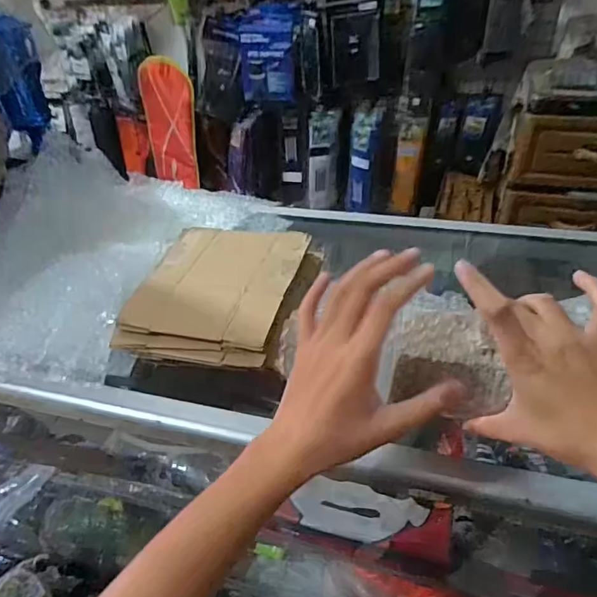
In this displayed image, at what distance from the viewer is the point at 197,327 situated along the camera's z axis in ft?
1.60

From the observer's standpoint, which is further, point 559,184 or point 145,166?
point 145,166

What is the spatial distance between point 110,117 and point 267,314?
201.2cm

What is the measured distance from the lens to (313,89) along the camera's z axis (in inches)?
76.20

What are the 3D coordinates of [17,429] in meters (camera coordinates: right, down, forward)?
(-0.682, 0.319, 1.117)

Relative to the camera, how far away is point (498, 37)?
1.74 m

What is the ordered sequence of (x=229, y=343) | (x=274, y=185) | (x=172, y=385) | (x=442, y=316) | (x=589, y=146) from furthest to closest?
(x=274, y=185) → (x=589, y=146) → (x=172, y=385) → (x=229, y=343) → (x=442, y=316)

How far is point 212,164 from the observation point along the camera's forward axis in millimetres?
2136

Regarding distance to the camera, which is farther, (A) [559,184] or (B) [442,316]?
(A) [559,184]

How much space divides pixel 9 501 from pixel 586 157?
5.556ft

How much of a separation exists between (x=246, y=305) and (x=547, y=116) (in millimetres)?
1292

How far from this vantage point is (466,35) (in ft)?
5.80

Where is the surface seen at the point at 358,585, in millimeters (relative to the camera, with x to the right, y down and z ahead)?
(83, 406, 640)

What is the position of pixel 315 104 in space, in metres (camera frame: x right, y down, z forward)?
(0.055, -0.694, 1.956)

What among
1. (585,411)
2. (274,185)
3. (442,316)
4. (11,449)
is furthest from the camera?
(274,185)

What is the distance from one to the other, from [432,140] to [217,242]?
5.048ft

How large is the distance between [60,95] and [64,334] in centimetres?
203.1

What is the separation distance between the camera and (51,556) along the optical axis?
2.727 ft

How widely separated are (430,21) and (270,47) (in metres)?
0.52

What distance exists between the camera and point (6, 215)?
61.2 cm

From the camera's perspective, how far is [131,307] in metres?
0.50

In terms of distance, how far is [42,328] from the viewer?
0.52 meters

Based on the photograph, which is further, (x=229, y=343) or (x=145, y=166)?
(x=145, y=166)
